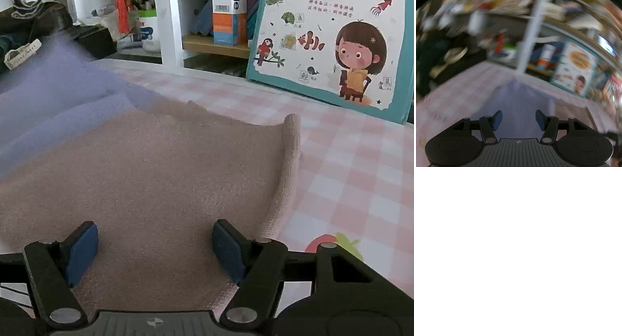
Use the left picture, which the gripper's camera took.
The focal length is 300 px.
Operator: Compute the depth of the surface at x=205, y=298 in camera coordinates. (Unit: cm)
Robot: Somewhere near 12.7 cm.
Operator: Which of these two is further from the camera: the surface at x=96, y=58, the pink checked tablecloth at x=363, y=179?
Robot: That's the surface at x=96, y=58.
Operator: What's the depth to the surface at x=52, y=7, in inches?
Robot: It's roughly 20.7 in from the lens.
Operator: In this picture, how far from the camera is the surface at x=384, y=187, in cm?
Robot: Depth: 22.2 cm.
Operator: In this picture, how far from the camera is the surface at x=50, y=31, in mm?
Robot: Around 549 mm.
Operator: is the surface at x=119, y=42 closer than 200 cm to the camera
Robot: yep
